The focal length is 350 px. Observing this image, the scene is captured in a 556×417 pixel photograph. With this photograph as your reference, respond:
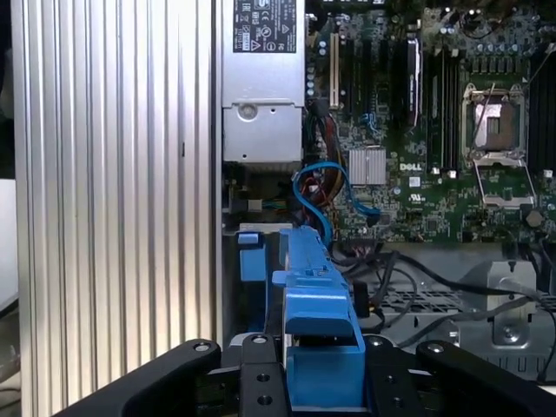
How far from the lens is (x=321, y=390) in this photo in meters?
0.103

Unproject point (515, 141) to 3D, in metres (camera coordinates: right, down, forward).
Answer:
(0.290, -0.088, 0.414)

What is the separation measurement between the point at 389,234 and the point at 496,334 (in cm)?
15.0

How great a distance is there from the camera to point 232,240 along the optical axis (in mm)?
298

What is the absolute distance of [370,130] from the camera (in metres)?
0.415

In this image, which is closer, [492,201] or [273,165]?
[273,165]

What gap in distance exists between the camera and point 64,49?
425mm

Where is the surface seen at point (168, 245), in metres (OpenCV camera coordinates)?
(-0.137, 0.041, 0.434)

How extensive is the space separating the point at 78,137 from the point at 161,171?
111mm

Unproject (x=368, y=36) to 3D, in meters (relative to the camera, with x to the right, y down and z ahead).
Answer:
(0.109, -0.211, 0.409)

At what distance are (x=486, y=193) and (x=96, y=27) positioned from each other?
526mm

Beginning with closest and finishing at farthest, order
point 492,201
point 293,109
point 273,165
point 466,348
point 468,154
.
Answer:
point 293,109, point 273,165, point 466,348, point 492,201, point 468,154

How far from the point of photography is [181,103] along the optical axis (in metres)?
0.431

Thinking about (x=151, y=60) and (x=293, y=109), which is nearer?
(x=293, y=109)

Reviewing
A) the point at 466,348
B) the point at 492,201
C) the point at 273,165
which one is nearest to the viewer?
the point at 273,165

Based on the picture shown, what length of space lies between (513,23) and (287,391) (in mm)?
507

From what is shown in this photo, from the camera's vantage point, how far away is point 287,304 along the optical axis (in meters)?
0.110

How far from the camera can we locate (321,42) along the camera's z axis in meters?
0.403

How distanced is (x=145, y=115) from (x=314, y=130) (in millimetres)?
213

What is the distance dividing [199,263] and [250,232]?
17.4 centimetres

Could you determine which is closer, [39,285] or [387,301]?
[387,301]

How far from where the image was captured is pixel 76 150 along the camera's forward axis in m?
0.426

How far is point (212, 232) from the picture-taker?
1.417 feet
